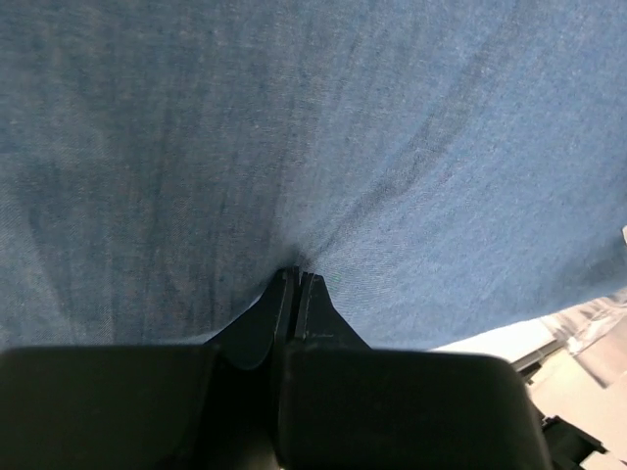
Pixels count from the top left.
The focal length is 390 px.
1. Which is further off, the surface at (x=625, y=113) or the surface at (x=332, y=97)?
The surface at (x=625, y=113) is the more distant one.
2. Of the two, the surface at (x=378, y=20) and the surface at (x=266, y=272), which is closest to the camera?
Should be the surface at (x=378, y=20).
3. Check whether the distance from the camera to the surface at (x=544, y=176) is below 30 centimetres. Return a boolean.
True
4. which one is more distant the surface at (x=443, y=332) or the surface at (x=626, y=279)
The surface at (x=626, y=279) sits farther back.
5. For the log: distance between the surface at (x=625, y=113) and the surface at (x=332, y=97), in cm?
Just about 18.4 centimetres.
